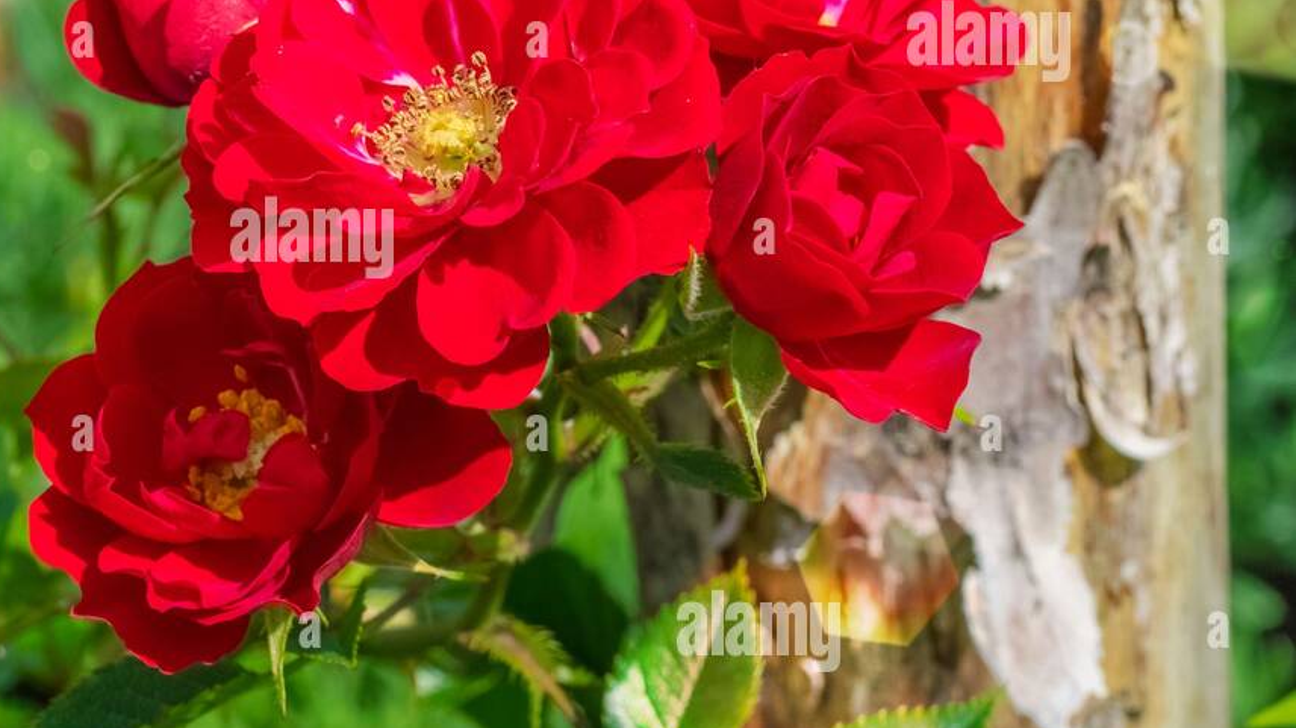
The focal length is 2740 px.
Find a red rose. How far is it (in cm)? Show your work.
Location: (456, 147)
Edges: (196, 238), (707, 61)
Apparent span = sqrt((707 - 196)**2 + (238 - 61)**2) = 541 px
Actual span ~ 6.0 cm
Distance = focal length * actual span / apparent span = 2740 * 6.0 / 541 = 30.4 cm
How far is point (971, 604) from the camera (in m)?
0.40
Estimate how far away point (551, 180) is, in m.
0.30
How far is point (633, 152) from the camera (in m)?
0.30
